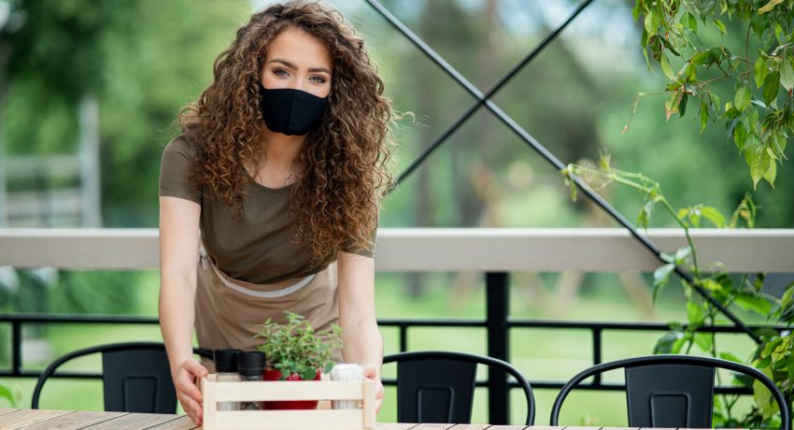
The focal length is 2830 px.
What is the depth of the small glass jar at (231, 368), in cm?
499.4
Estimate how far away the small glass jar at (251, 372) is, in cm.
496.3
